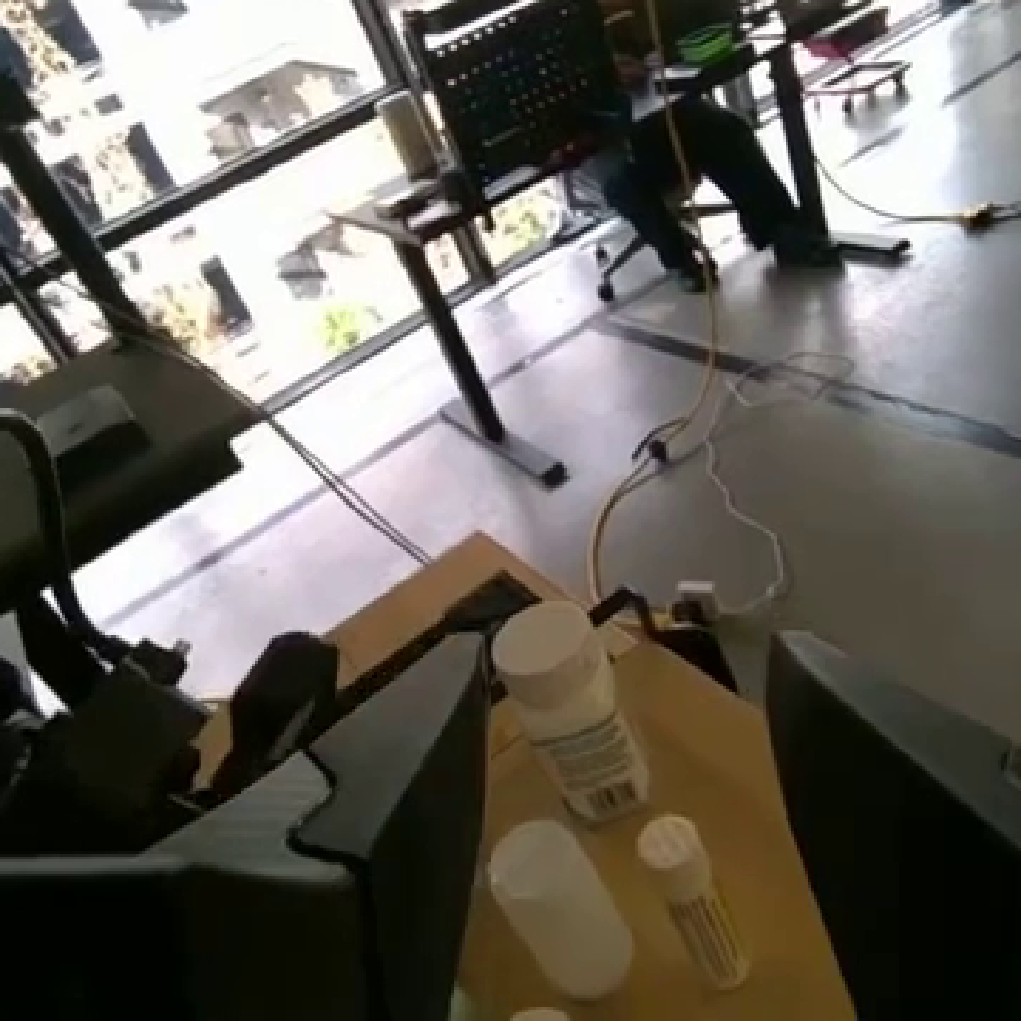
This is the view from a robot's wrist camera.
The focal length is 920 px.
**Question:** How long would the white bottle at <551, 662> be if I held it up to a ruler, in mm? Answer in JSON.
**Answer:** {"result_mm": 91}

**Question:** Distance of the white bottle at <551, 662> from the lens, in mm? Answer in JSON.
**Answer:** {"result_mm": 336}

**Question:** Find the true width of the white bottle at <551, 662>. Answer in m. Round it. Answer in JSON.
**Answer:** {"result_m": 0.04}

